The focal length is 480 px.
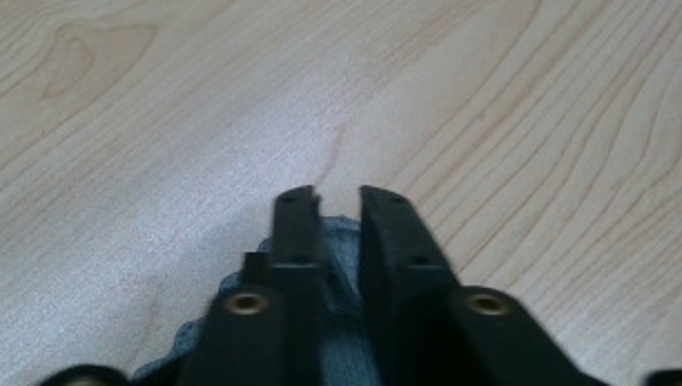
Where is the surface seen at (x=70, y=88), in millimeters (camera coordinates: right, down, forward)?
(-75, -29, 126)

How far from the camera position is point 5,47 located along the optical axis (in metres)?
0.127

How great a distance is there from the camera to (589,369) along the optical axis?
0.124m

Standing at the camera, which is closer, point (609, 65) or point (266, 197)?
point (266, 197)

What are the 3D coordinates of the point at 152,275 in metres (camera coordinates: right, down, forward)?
(-0.045, 0.020, 0.111)

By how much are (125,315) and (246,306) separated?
56 mm

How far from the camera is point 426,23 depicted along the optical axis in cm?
16.1

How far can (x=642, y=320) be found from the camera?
0.132m

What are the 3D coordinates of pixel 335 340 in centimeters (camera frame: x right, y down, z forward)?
(-0.1, 2.8, 9.1)

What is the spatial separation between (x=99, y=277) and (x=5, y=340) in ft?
0.077

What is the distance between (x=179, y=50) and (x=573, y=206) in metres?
0.122

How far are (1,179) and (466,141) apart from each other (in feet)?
0.414

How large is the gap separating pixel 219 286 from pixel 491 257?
71 millimetres

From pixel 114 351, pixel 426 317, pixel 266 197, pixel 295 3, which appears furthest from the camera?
pixel 295 3

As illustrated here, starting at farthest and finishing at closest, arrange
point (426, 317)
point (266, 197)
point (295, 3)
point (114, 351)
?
point (295, 3), point (266, 197), point (114, 351), point (426, 317)

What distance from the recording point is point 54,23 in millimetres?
134

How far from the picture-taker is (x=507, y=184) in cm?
14.1

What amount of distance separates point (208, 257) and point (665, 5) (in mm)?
183

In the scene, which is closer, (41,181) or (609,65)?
(41,181)

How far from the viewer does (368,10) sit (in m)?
0.158

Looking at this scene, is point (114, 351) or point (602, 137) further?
point (602, 137)

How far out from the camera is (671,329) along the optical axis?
0.133m

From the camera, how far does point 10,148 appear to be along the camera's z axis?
11.6cm
